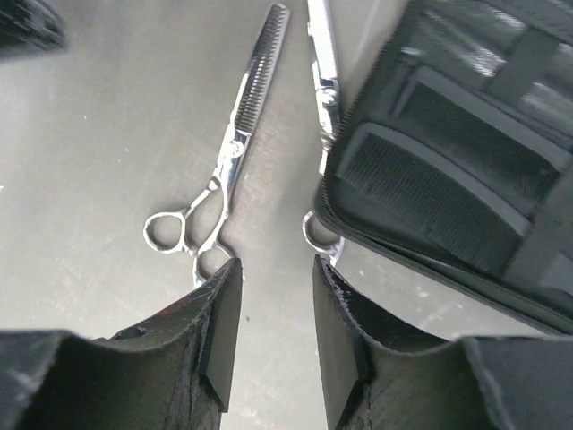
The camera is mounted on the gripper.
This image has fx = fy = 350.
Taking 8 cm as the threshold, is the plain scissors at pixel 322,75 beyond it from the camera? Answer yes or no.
yes
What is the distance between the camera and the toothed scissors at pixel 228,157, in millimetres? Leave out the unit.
189
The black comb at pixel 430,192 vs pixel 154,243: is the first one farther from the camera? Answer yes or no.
no
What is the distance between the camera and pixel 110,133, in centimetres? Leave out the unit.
19.2
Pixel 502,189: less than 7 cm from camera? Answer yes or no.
no
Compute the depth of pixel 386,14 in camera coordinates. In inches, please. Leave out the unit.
6.4
